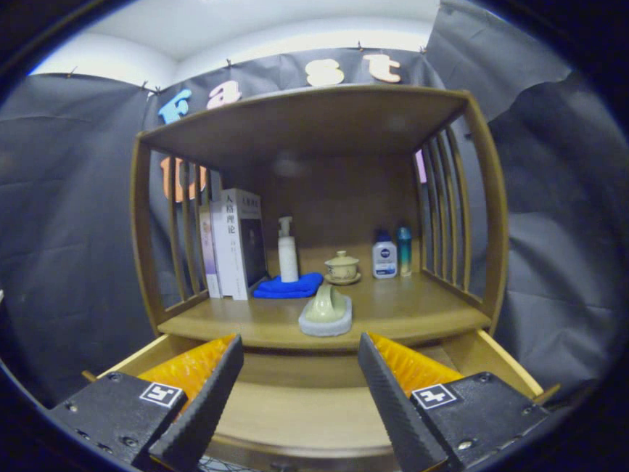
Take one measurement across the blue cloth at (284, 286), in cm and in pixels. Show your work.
Physical size ≈ 14.5 cm
Edges: (255, 290), (320, 283)
Size in the image = √((320 − 255)² + (290 − 283)²) = 65 px
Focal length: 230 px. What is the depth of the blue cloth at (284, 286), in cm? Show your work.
Distance from the camera = focal length × physical size ÷ size in the image = 230 × 14.5 ÷ 65 = 51.3 cm
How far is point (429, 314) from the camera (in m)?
0.315
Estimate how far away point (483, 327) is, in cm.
23.9
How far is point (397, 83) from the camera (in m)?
0.773
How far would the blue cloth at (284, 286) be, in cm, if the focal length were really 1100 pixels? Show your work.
Distance from the camera = focal length × physical size ÷ size in the image = 1100 × 14.5 ÷ 65 = 245.4 cm
